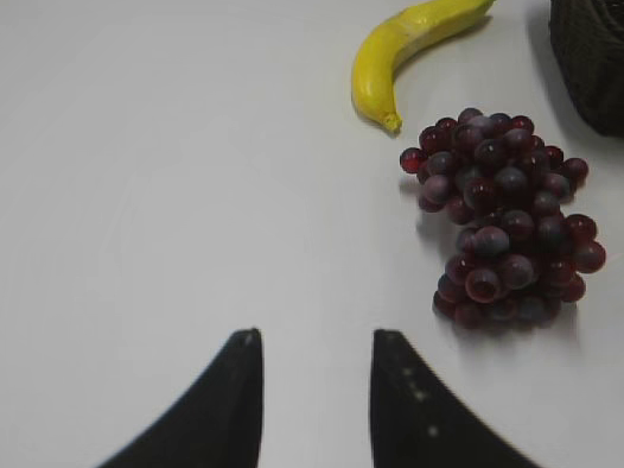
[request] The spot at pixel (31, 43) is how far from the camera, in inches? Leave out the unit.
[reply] 20.9
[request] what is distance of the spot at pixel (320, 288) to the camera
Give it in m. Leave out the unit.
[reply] 0.366
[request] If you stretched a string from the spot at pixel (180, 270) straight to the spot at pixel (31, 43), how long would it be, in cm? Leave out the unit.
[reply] 30.4
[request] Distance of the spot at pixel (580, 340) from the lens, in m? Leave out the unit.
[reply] 0.336
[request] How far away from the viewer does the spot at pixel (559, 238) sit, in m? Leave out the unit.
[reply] 0.314
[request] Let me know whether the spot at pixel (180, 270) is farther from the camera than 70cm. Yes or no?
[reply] No.
